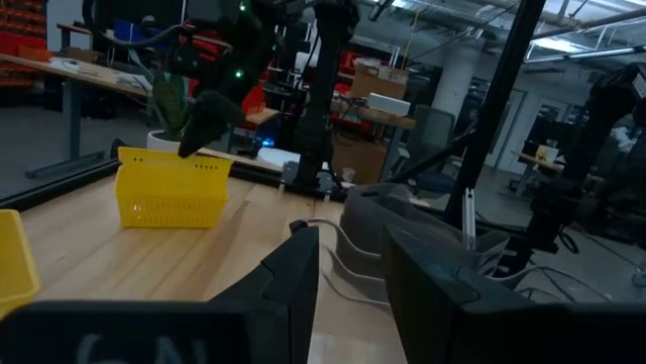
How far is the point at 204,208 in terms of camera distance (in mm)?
514

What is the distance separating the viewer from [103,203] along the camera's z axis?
0.520 metres

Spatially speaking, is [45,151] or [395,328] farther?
[45,151]

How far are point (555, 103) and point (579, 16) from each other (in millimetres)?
1204

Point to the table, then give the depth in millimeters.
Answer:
(172, 263), 426 millimeters

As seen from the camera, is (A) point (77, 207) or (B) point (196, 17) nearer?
(B) point (196, 17)

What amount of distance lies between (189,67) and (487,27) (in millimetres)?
5519

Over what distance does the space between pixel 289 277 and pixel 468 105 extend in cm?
548.7

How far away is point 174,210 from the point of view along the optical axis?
49.1 cm

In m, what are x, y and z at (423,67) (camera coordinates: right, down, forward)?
(1.512, -1.812, 5.017)

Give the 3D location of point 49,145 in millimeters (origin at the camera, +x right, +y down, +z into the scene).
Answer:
(-2436, -353, 2859)

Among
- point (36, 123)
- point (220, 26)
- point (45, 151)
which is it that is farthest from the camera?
point (36, 123)

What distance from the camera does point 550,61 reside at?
15.882ft

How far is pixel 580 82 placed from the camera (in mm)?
4776

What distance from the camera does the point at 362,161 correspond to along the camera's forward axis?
9.171ft

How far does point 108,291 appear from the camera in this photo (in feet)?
1.154

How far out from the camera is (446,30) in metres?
4.888

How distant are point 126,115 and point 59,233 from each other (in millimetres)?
4246
